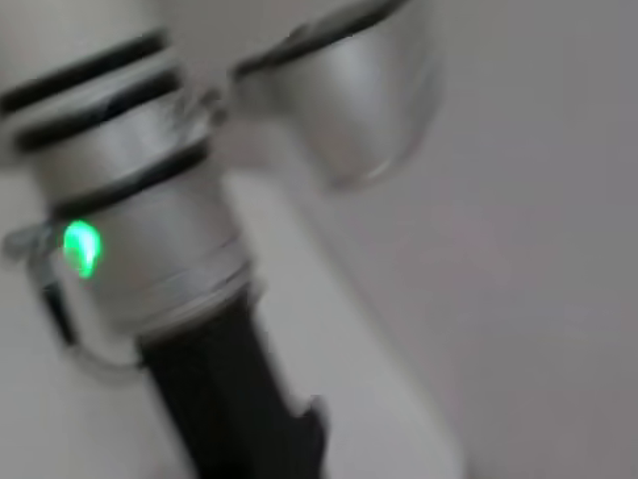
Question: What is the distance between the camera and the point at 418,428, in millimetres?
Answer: 604 mm from the camera.

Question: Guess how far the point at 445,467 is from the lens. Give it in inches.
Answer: Roughly 22.9 in.

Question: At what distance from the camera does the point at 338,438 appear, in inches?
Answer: Somewhere near 22.7 in.

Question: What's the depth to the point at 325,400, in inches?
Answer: Around 23.8 in.

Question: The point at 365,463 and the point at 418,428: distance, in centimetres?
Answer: Best guess: 6.2 cm.

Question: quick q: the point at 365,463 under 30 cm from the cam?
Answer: No

